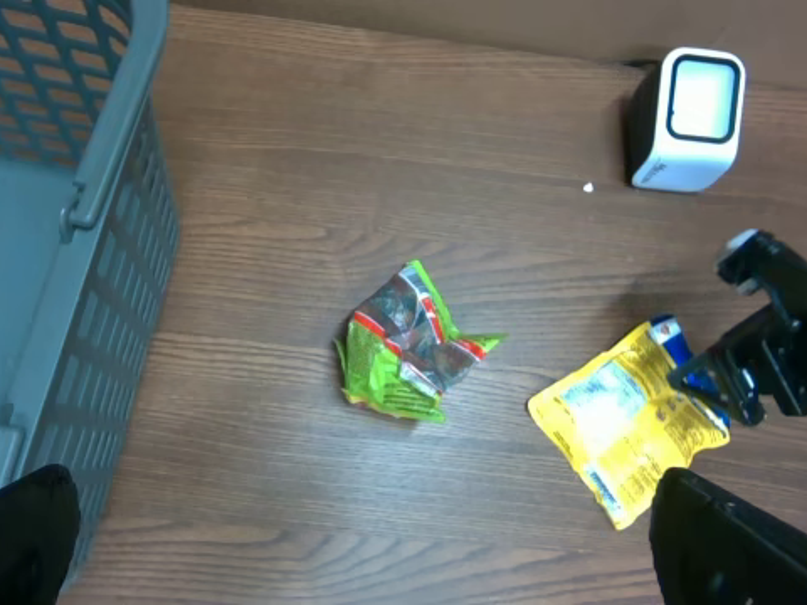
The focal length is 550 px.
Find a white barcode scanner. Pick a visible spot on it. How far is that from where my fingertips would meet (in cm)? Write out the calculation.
Where the fingertips would meet: at (353, 497), depth ≈ 9.5 cm
White barcode scanner: at (685, 110), depth ≈ 54.5 cm
Ahead = object depth - fingertip depth = 54.5 - 9.5 = 45.0 cm
Right of the fingertips ≈ 33.0 cm
Down from the fingertips ≈ -22.9 cm
Straight-line distance = √(ahead² + right² + down²) = √(45.0² + 33.0² + (-22.9)²) = 60.3 cm
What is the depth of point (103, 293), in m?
0.315
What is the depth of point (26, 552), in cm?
8.0
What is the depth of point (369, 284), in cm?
54.2
